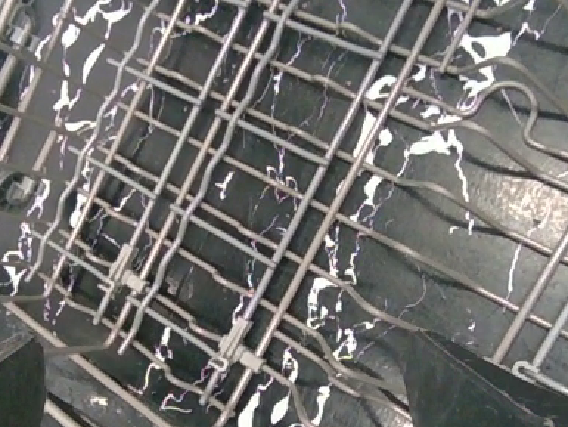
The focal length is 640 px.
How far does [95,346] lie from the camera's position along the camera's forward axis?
37.5cm

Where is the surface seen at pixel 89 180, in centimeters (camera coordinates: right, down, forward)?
(-12.4, -2.0, 40.0)

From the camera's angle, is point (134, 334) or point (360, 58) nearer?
point (360, 58)

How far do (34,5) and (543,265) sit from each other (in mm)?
363

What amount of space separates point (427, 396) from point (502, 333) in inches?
7.11

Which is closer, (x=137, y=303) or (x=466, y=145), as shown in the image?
(x=466, y=145)

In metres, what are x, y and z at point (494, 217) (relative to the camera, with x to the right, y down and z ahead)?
(0.097, 0.003, 0.306)

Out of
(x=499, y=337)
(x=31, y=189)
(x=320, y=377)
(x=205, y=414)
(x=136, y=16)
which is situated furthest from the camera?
(x=136, y=16)

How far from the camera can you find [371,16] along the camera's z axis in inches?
13.51

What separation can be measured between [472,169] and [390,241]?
2.01 inches

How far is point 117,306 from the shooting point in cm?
37.7

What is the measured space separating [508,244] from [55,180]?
0.27 metres

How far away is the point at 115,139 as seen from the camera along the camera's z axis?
0.39 metres

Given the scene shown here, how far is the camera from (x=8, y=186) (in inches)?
16.36

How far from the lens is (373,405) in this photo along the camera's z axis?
313 millimetres

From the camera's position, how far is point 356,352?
1.050ft

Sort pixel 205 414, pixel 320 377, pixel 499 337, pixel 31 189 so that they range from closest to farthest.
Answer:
pixel 499 337
pixel 320 377
pixel 205 414
pixel 31 189

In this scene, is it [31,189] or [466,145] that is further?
[31,189]

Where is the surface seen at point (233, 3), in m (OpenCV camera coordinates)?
(-0.029, -0.117, 0.366)

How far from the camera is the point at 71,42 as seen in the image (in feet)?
1.38

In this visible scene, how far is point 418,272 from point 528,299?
5.1 cm

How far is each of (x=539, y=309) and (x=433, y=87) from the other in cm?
11.7

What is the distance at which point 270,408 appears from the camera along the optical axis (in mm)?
332
